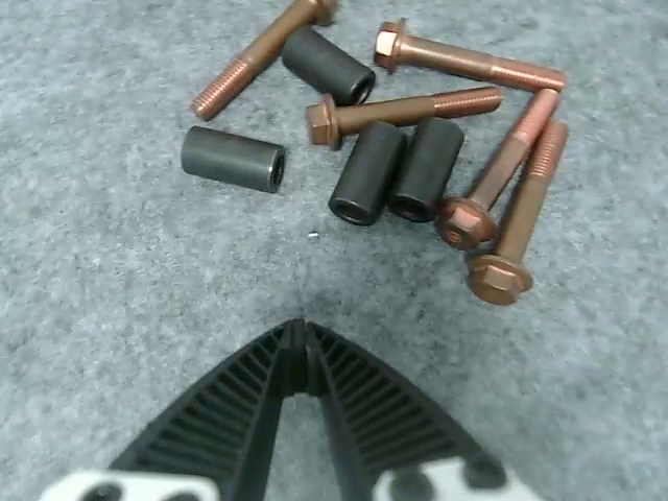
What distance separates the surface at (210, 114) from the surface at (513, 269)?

125 mm.

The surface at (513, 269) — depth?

147 mm.

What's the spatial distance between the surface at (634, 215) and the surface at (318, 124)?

119 mm.

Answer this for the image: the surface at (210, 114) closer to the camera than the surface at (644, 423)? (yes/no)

No.

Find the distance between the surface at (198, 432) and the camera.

88 mm.

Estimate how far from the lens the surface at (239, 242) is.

171 mm.

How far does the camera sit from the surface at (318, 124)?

168 mm.

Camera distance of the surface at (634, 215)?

171 mm.

